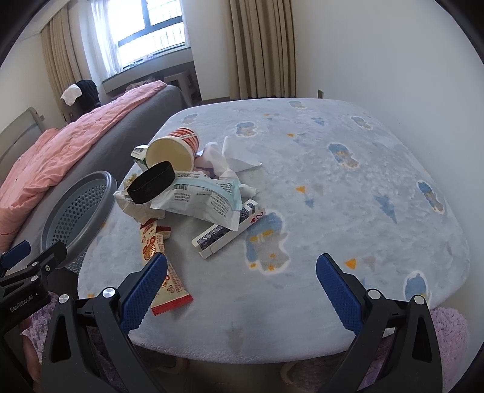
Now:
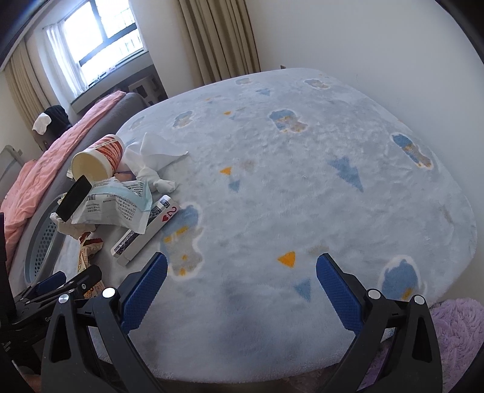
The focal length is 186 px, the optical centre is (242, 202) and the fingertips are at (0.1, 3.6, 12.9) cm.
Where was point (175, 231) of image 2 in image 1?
[261, 232]
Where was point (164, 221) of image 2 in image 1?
[251, 222]
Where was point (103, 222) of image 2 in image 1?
[184, 212]
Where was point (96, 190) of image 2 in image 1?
[185, 180]
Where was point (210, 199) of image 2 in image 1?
[291, 210]
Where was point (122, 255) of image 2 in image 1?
[209, 248]
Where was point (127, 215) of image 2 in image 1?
[223, 211]
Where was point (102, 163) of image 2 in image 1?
[190, 155]
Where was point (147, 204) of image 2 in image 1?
[237, 205]
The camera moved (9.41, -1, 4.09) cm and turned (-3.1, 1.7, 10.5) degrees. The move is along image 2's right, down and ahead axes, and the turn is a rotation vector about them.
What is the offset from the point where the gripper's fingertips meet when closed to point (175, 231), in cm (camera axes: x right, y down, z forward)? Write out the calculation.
Match in image 1: (261, 232)
Lens distortion: small
Without the rotation = (261, 232) rotated by (3.1, -1.7, -10.5) degrees = (260, 218)
Disparity in x = 260 - 175 = 85 px
Pixels from centre = 260 - 242 = 18 px
Depth = (focal length * move right - pixels from centre * move ahead) / disparity = (186 * 9.41 - 18 * 4.09) / 85 = (1750.26 - 73.62) / 85 = 1676.64 / 85 = 19.7 cm
Right of the camera: about -7.5 cm
Down from the camera: about 3.2 cm
Offset = (right, down, depth) - fingertips = (-7.5, 3.2, 19.7) - (0.1, 3.6, 12.9) = (-7.6, -0.4, 6.8) cm
Would closing now pinch that exact spot? no
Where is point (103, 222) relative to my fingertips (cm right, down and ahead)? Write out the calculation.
Match in image 1: (184, 212)
Lens distortion: too large to triangulate
Depth by eye: about 17.8 cm
Right of the camera: about -17.0 cm
Down from the camera: about 2.4 cm
Offset = (right, down, depth) - fingertips = (-17.0, 2.4, 17.8) - (0.1, 3.6, 12.9) = (-17.1, -1.2, 4.9) cm
Would closing now pinch that exact spot? no
